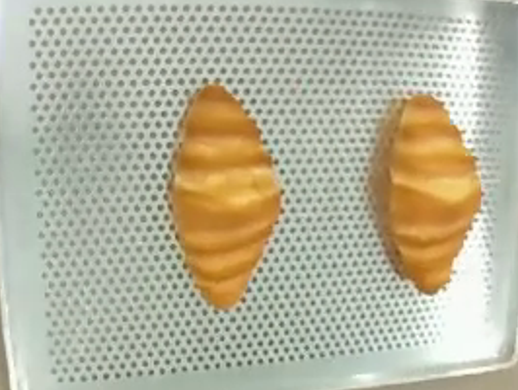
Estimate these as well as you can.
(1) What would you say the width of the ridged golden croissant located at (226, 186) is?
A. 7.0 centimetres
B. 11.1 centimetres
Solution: A
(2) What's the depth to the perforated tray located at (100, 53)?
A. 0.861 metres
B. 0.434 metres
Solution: B
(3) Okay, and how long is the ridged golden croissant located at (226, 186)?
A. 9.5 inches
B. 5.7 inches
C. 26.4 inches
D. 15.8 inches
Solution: B
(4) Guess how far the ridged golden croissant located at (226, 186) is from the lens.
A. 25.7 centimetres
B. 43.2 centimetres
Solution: B
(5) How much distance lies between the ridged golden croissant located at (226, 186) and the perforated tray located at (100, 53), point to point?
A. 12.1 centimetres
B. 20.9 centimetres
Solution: A
